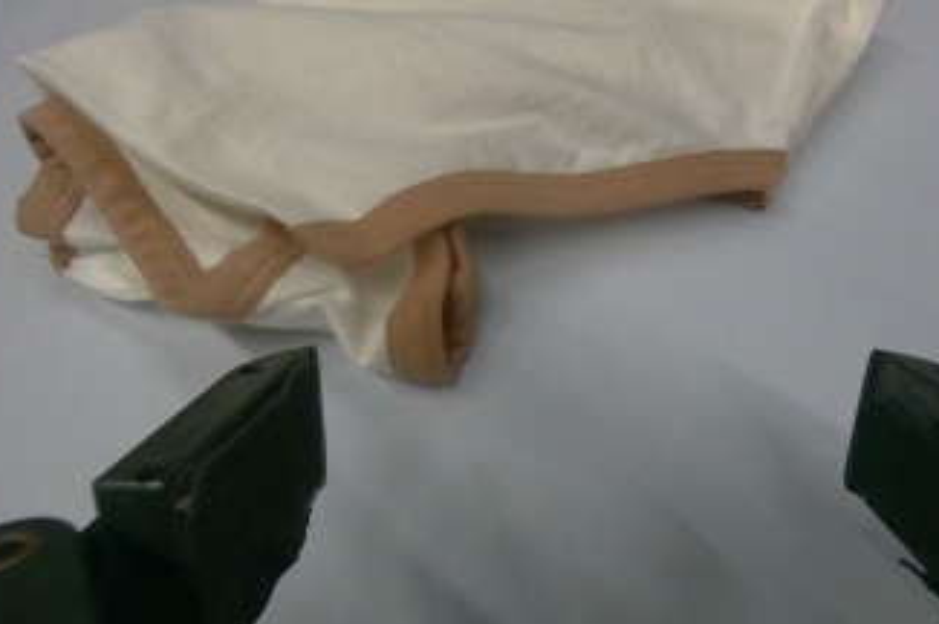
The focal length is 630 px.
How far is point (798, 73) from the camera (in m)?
0.19
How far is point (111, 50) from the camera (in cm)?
15.0
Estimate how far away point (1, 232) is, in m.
0.16
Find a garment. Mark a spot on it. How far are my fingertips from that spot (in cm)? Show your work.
Where the fingertips would meet: at (571, 382), depth ≈ 11.2 cm
Garment: at (489, 99), depth ≈ 15.7 cm
Ahead = object depth - fingertip depth = 15.7 - 11.2 = 4.5 cm
Right of the fingertips ≈ -1.7 cm
Down from the fingertips ≈ -6.8 cm
Distance = √(ahead² + right² + down²) = √(4.5² + (-1.7)² + (-6.8)²) = 8.3 cm
